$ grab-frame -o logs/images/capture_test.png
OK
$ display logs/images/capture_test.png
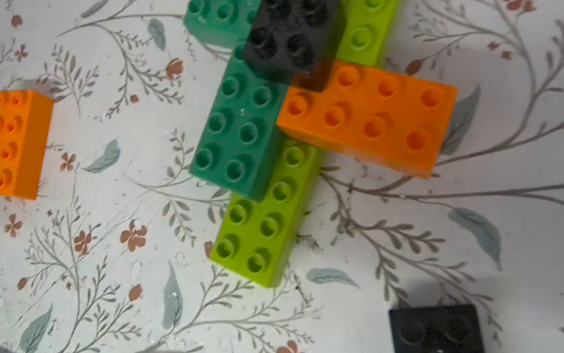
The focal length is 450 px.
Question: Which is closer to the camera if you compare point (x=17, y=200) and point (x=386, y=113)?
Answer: Closer: point (x=386, y=113)

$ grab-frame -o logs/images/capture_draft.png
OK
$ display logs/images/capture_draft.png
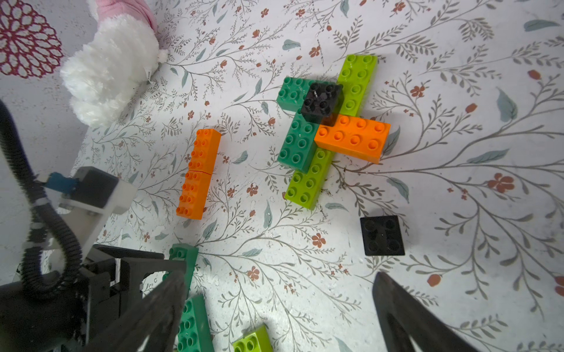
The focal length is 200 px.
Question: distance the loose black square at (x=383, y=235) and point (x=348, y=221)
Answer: approx 38 millimeters

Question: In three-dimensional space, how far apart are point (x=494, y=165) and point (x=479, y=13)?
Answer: I get 154 millimeters.

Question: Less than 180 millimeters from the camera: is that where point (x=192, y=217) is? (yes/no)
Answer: no

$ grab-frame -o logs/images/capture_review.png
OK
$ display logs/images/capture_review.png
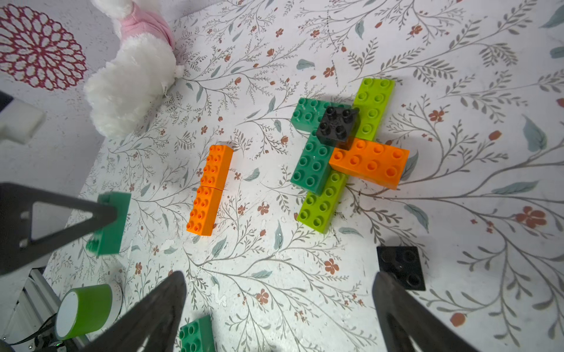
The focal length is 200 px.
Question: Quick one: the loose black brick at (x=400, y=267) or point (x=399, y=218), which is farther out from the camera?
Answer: Point (x=399, y=218) lies farther out.

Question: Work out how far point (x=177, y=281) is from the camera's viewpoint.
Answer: Roughly 89 millimeters.

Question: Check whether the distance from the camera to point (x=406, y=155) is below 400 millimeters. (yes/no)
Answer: yes

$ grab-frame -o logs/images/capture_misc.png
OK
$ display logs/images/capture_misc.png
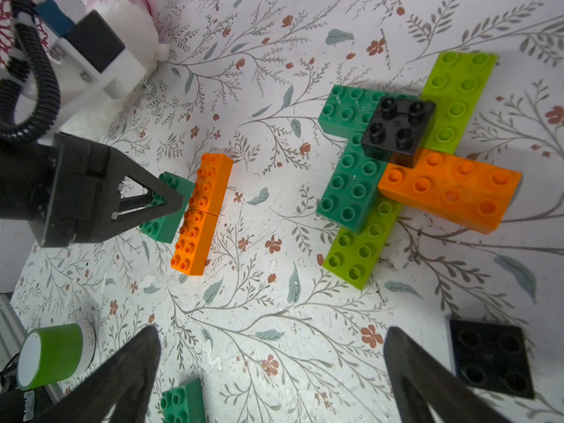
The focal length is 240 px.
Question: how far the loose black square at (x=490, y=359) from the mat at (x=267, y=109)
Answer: Around 266 millimeters, point to point.

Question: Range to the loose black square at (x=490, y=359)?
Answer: It's 135 millimeters away.

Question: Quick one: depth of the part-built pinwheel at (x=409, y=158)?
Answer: It's about 141 millimeters away.

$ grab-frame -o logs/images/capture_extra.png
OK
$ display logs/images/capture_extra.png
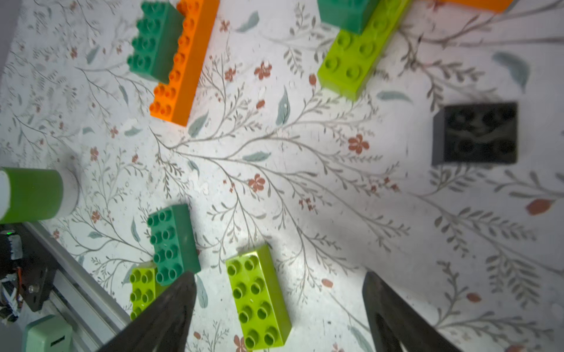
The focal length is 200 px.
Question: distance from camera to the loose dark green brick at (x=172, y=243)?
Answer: The camera is 182 millimeters from the loose dark green brick at (x=172, y=243).

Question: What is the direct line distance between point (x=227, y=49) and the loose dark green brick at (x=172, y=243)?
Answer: The distance is about 184 millimeters.

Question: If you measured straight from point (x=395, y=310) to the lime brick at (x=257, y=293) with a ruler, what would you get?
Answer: Estimated: 99 millimeters.

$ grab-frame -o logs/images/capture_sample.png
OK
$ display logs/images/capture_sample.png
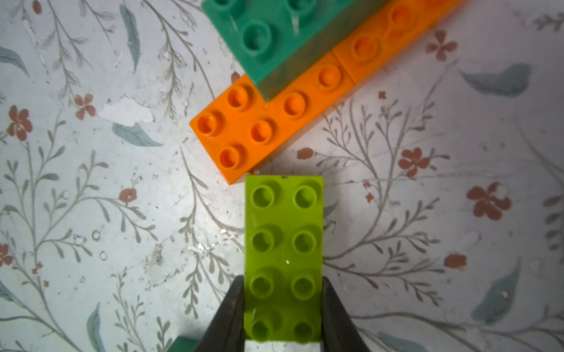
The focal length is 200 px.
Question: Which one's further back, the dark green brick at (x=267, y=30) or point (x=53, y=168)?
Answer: Point (x=53, y=168), I'd say.

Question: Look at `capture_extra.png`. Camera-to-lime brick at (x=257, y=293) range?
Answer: Roughly 143 millimeters from the viewpoint.

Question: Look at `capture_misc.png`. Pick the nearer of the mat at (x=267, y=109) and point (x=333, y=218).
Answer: Point (x=333, y=218) sits closer.

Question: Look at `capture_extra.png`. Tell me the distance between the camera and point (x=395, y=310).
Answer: I'd say 71 millimeters.

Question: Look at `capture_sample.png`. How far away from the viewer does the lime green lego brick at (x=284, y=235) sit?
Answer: Its depth is about 81 millimeters.

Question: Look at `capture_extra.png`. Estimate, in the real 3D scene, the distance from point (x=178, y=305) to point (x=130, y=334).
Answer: That's roughly 21 millimeters.

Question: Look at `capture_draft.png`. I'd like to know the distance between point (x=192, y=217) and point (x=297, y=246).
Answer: I get 156 millimeters.

